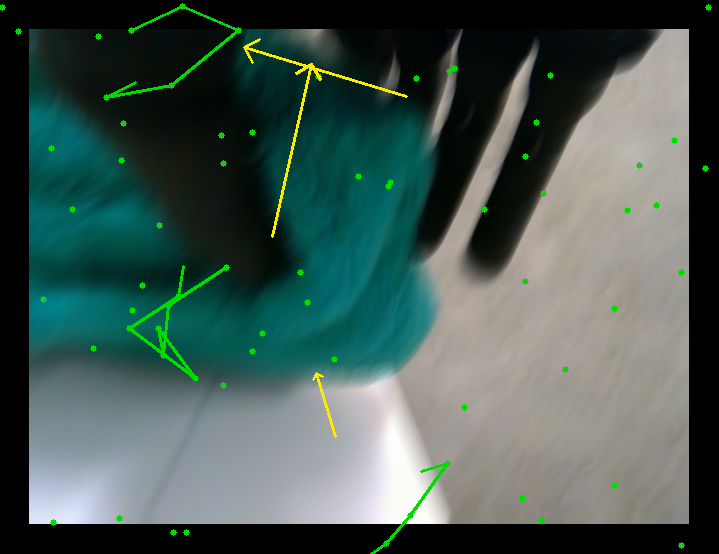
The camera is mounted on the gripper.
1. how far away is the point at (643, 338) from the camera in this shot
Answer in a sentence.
The distance from the camera to the point at (643, 338) is 54.9 cm.
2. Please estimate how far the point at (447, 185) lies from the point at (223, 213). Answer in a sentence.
The Euclidean distance from the point at (447, 185) to the point at (223, 213) measures 10.2 cm.
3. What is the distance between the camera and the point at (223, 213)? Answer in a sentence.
Relative to the camera, the point at (223, 213) sits at a depth of 8.0 cm.
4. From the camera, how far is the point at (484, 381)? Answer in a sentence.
The camera is separated from the point at (484, 381) by 53.8 cm.
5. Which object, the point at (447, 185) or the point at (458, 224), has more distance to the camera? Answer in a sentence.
Ranking the point at (447, 185) and the point at (458, 224) by depth, the farther comes out as the point at (458, 224).
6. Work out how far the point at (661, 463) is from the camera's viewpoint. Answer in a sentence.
The point at (661, 463) has a depth from the camera of 60.2 cm.
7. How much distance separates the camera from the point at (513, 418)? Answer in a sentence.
In this image, the depth of the point at (513, 418) is roughly 55.6 cm.
